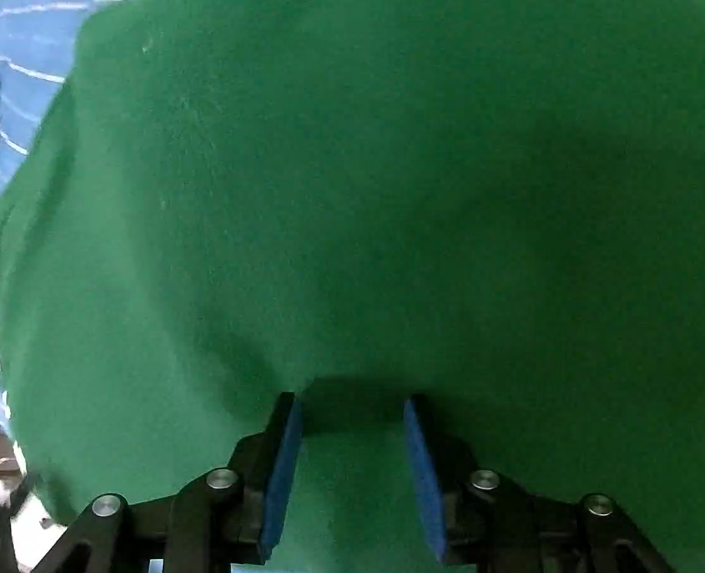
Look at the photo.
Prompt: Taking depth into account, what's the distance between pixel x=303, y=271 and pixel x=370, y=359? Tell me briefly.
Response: My estimate is 3.1cm.

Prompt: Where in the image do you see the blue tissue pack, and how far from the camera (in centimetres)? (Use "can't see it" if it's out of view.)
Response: can't see it

